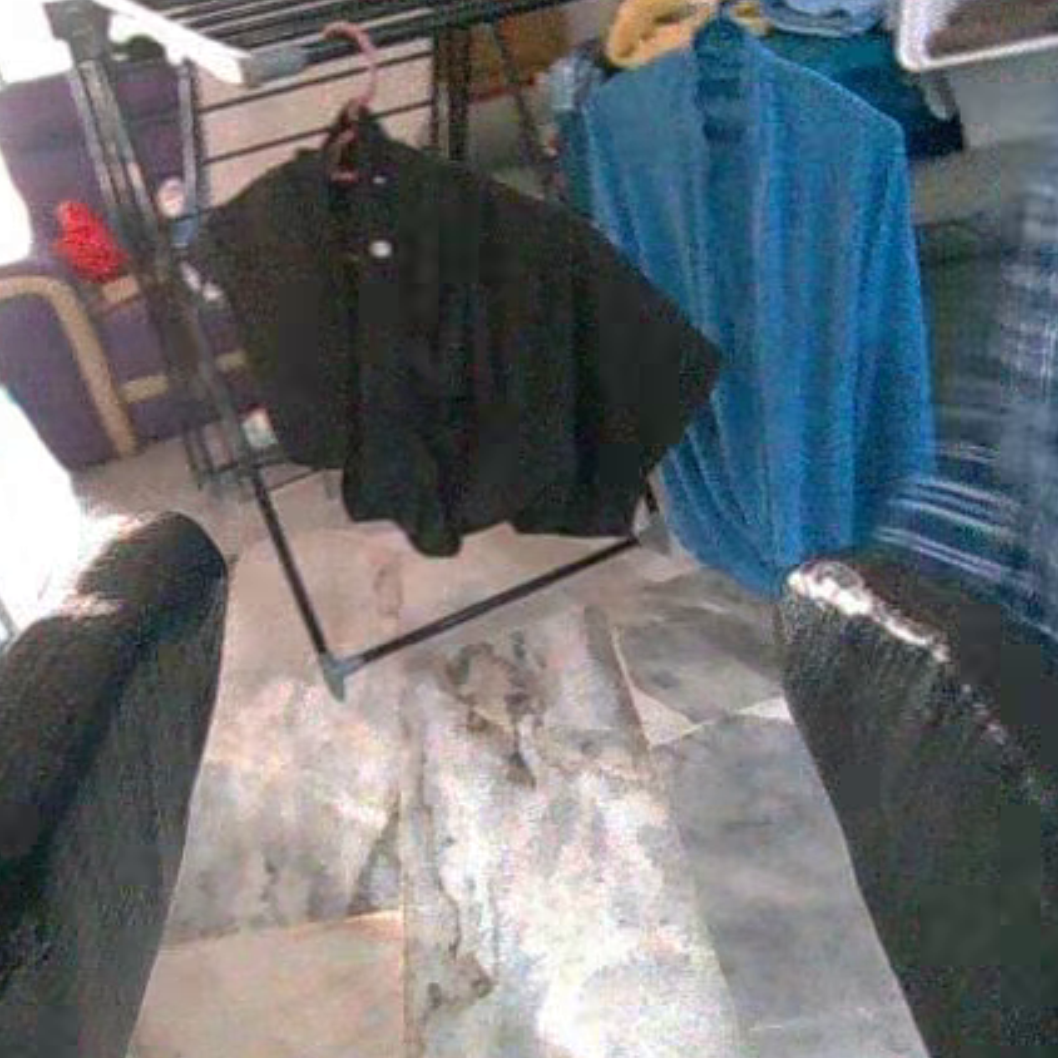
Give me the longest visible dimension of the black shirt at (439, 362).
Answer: I'd put the black shirt at (439, 362) at 44.2 centimetres.
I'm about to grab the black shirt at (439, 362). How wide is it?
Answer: Close to 31.5 centimetres.
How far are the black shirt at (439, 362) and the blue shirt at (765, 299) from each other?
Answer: roughly 32.5 centimetres
